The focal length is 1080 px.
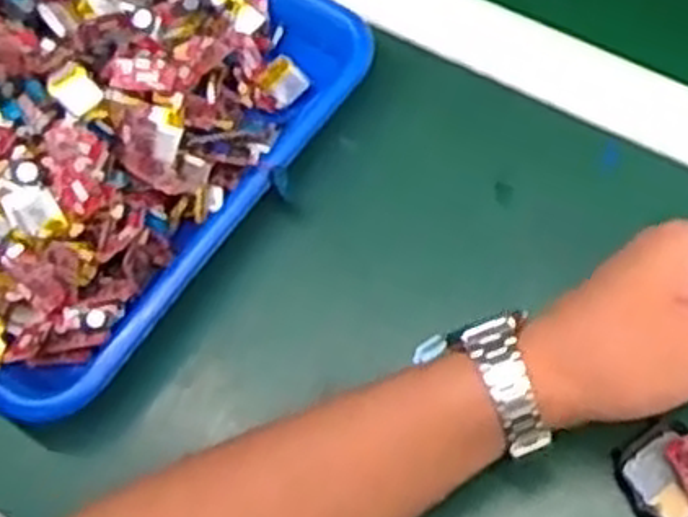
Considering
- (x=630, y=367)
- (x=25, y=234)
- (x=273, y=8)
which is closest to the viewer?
(x=630, y=367)

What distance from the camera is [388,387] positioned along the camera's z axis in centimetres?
43.0

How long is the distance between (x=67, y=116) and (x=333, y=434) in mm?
210

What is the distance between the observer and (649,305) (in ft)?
1.344

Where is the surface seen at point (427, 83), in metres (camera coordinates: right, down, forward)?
(0.041, -0.086, 0.533)

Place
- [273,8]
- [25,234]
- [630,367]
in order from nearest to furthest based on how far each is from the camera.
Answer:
[630,367]
[25,234]
[273,8]

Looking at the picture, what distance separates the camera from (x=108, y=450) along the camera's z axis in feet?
1.687

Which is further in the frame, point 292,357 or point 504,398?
point 292,357

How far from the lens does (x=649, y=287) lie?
0.411 m

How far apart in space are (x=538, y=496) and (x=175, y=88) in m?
0.251

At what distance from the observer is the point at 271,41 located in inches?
22.17

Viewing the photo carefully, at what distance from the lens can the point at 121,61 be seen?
52.1 centimetres

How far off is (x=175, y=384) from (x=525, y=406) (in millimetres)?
179

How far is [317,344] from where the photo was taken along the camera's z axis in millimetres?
521

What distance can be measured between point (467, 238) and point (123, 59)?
0.184m

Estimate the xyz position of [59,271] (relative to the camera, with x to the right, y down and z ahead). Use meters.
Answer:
(-0.126, 0.005, 0.506)

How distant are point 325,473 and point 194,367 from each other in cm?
12.1

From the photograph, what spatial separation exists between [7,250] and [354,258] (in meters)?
0.156

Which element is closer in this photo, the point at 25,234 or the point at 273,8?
the point at 25,234

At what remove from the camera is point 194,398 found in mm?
515

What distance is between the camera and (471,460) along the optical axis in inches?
16.69

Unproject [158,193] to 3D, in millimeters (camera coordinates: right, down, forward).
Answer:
(-84, -31, 511)

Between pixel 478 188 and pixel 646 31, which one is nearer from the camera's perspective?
pixel 478 188
